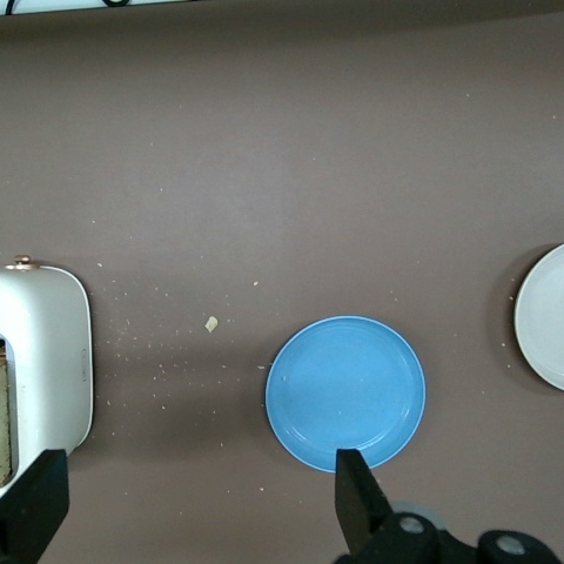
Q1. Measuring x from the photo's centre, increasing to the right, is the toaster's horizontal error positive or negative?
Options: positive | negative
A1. negative

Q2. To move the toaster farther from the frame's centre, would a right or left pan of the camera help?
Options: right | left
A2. right

